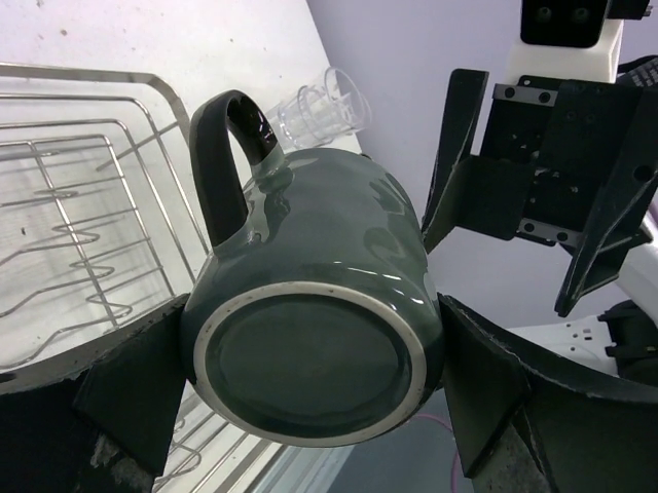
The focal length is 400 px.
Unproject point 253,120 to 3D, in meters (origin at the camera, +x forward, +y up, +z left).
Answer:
(0.148, 0.048, 0.030)

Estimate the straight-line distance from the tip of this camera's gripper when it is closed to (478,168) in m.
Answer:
0.164

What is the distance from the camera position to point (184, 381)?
0.412 feet

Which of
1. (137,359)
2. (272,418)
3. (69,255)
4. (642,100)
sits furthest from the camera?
(69,255)

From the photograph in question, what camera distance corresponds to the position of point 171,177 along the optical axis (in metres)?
0.438

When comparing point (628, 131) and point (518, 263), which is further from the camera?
point (518, 263)

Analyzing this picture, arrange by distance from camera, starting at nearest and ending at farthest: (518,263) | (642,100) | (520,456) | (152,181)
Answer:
(520,456), (642,100), (152,181), (518,263)

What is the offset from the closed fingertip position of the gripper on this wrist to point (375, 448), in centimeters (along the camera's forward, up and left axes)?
(47.4, -28.6, -7.1)

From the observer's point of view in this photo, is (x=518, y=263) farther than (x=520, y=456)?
Yes

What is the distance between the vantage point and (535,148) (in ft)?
0.783

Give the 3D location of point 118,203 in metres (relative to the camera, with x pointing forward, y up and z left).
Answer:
(0.381, 0.044, 0.208)

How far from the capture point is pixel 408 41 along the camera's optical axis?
78.3cm

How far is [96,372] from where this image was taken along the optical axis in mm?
79

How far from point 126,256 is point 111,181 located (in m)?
0.074

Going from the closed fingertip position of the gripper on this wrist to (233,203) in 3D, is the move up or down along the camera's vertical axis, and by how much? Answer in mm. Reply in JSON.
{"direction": "up", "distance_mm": 38}

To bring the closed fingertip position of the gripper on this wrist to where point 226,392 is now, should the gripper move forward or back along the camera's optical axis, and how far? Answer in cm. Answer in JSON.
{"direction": "back", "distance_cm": 2.4}

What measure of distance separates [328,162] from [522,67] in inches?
6.14

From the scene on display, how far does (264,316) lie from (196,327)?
0.065 ft

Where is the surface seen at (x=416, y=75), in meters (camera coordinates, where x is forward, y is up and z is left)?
(0.795, 0.348, -0.162)

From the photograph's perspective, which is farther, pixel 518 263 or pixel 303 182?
pixel 518 263

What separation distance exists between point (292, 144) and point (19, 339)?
383 millimetres

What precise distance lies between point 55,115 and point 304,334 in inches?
14.45

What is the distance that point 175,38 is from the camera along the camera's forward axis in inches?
19.29

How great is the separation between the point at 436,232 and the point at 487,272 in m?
0.679

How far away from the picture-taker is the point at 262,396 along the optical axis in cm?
12.7

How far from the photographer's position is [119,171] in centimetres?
38.8

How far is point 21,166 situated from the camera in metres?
0.321
